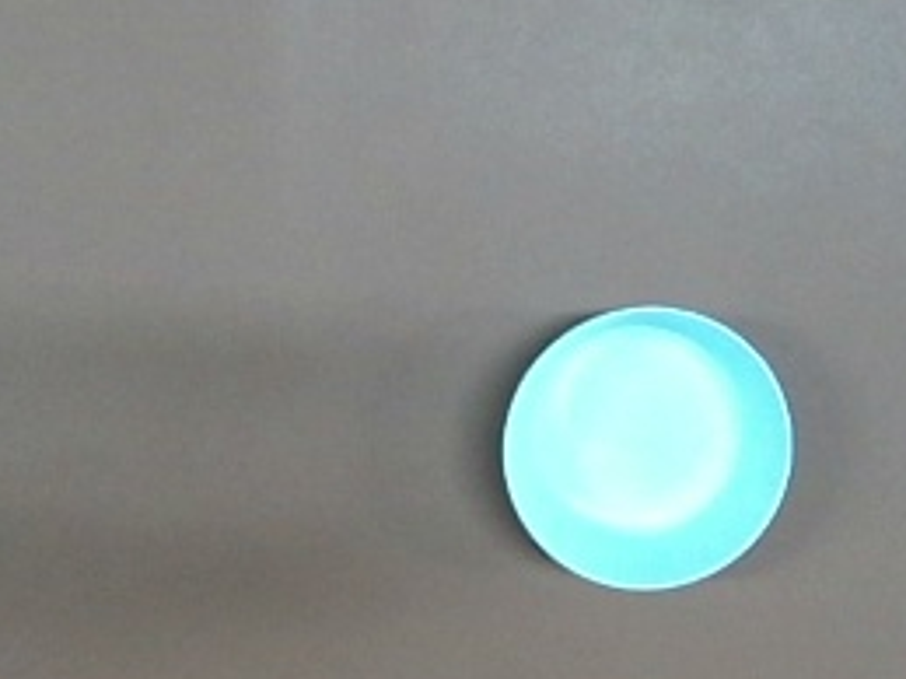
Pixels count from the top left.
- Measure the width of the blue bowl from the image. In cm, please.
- 12.2 cm
